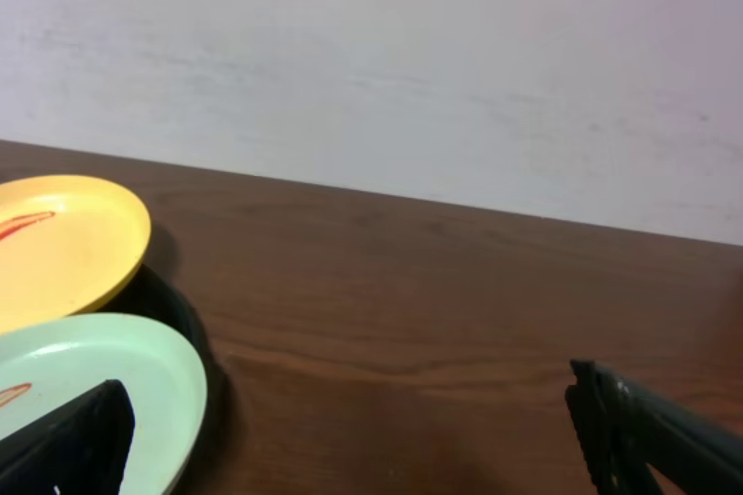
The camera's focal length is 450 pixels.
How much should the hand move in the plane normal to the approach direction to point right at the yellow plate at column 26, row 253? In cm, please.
25.7 centimetres left / 8.5 centimetres down

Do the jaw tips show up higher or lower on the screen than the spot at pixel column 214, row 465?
Higher

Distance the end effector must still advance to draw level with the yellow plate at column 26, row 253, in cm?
Roughly 25.4 centimetres

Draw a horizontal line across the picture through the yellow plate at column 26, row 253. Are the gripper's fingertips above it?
No

